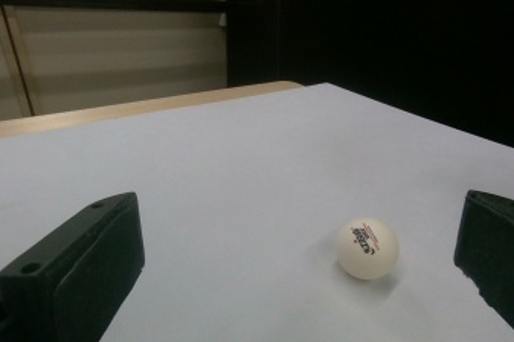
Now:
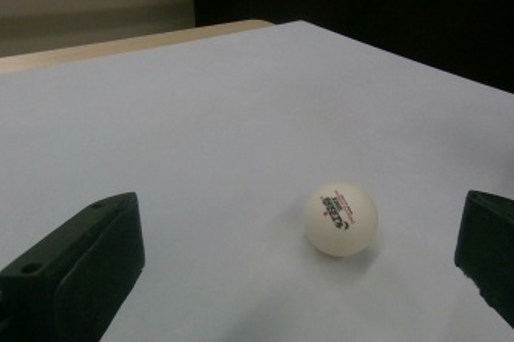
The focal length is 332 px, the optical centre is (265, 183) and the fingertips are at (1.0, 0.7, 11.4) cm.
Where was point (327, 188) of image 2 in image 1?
[355, 221]
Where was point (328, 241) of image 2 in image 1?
[357, 266]
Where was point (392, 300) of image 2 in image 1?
[413, 318]
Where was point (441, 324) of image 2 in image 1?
[457, 340]
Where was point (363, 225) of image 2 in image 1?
[387, 252]
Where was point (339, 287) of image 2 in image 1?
[365, 307]
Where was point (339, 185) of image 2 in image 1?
[366, 219]
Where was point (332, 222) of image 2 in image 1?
[361, 248]
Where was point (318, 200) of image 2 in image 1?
[348, 231]
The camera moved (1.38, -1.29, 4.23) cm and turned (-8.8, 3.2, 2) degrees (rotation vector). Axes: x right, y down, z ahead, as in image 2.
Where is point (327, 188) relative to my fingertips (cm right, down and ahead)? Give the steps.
Match in image 1: (355, 221)
Lens distortion: small
Without the rotation = (355, 221) rotated by (8.8, -3.2, -2) degrees = (335, 167)
Shift in y = 167 - 188 = -21 px
Pixels from centre = 167 - 183 = -16 px
Depth = (focal length * move down - pixels from centre * move ahead) / shift = (332 * (-1.29) - (-16) * 4.23) / (-21) = (-428.28 - (-67.68)) / (-21) = -360.6 / (-21) = 17.2 cm
Right of the camera = (x - centre x) * depth / focal length = (327 - 265) * 17.2 / 332 = 3.2 cm
Down from the camera = (y - centre y) * depth / focal length = (188 - 183) * 17.2 / 332 = 0.3 cm
Offset = (right, down, depth) - fingertips = (3.2, 0.3, 17.2) - (1.0, 0.7, 11.4) = (2.2, -0.4, 5.8) cm
If I closed now, would that point be between the fingertips? no
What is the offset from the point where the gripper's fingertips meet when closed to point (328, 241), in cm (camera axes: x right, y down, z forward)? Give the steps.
Match in image 1: (357, 266)
Lens distortion: small
Without the rotation = (357, 266) rotated by (8.8, -3.2, -2) degrees = (337, 210)
Shift in y = 210 - 241 = -31 px
Pixels from centre = 210 - 183 = 27 px
Depth = (focal length * move down - pixels from centre * move ahead) / shift = (332 * (-1.29) - 27 * 4.23) / (-31) = (-428.28 - 114.21) / (-31) = -542.49 / (-31) = 17.5 cm
Right of the camera = (x - centre x) * depth / focal length = (328 - 265) * 17.5 / 332 = 3.3 cm
Down from the camera = (y - centre y) * depth / focal length = (241 - 183) * 17.5 / 332 = 3.1 cm
Offset = (right, down, depth) - fingertips = (3.3, 3.1, 17.5) - (1.0, 0.7, 11.4) = (2.3, 2.4, 6.1) cm
If I closed now, would that point be between the fingertips? no
